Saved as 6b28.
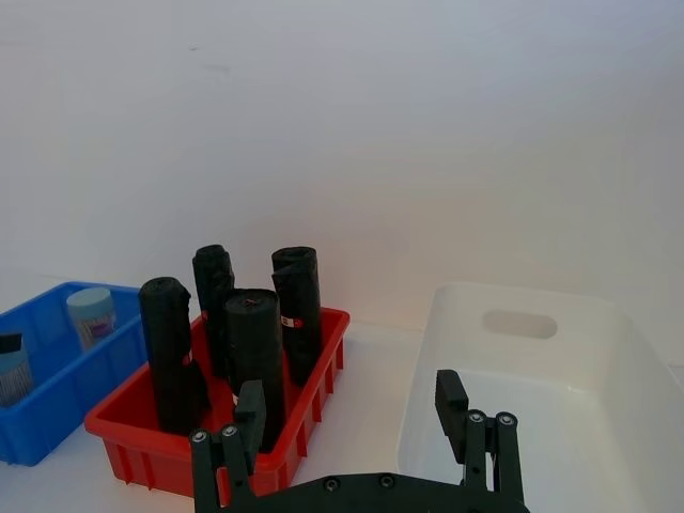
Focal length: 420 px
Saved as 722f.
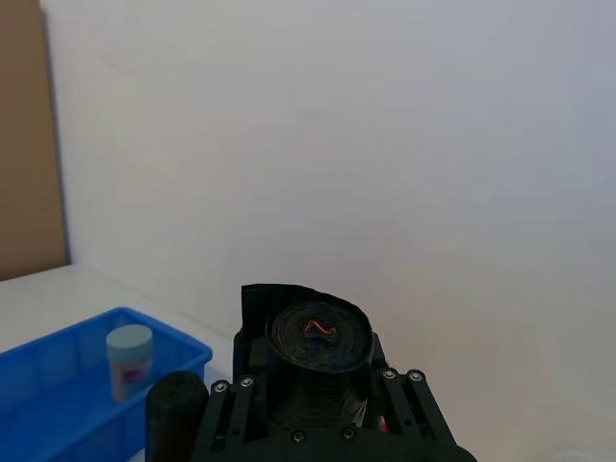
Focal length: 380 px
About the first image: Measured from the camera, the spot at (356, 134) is 526 millimeters away.
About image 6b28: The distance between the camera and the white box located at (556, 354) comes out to 465 millimeters.
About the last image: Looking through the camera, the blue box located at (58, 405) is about 433 millimeters away.
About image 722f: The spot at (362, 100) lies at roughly 408 millimeters from the camera.
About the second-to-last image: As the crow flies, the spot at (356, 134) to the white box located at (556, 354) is 347 millimeters.
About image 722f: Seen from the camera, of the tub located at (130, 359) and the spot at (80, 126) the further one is the spot at (80, 126).
